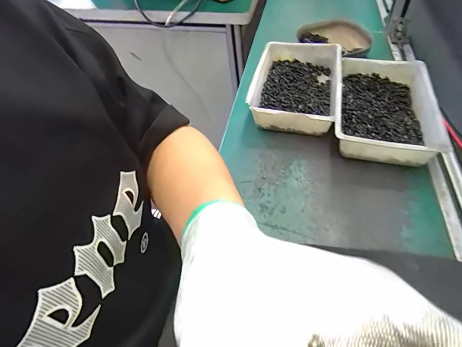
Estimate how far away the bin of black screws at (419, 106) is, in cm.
43.6
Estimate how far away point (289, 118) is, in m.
0.46
